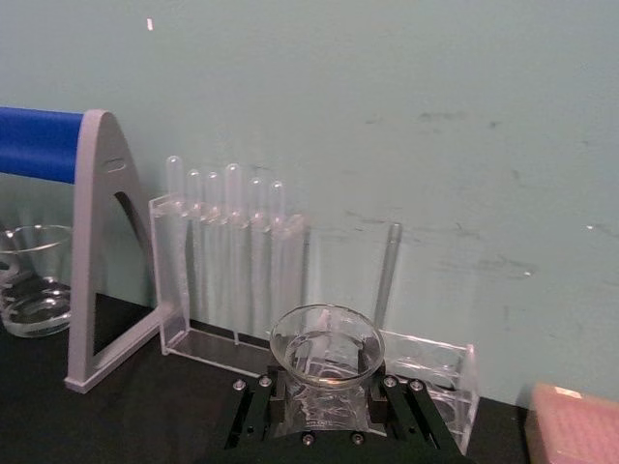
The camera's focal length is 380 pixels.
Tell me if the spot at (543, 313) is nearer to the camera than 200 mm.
No
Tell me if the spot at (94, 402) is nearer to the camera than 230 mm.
No
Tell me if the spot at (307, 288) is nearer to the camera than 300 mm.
No
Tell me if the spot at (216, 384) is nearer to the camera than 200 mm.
No
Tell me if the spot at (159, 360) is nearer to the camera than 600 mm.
Yes
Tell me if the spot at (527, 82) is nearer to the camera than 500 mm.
Yes
